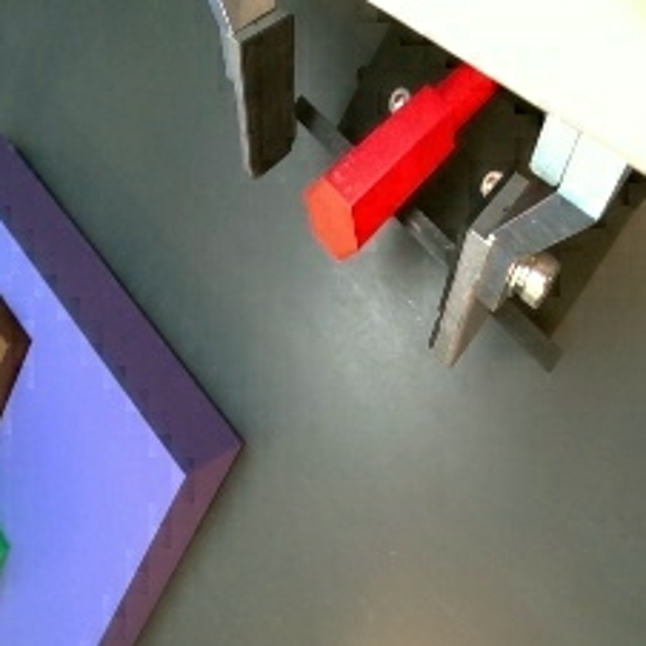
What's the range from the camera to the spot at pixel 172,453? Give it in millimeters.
around 197 mm
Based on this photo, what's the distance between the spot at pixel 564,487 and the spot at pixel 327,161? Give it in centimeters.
around 15.6 cm
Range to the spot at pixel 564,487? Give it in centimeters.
around 19.1 cm
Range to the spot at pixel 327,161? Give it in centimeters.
around 22.4 cm
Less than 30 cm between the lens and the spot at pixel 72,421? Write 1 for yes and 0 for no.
1
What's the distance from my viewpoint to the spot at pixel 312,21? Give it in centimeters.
around 22.6 cm
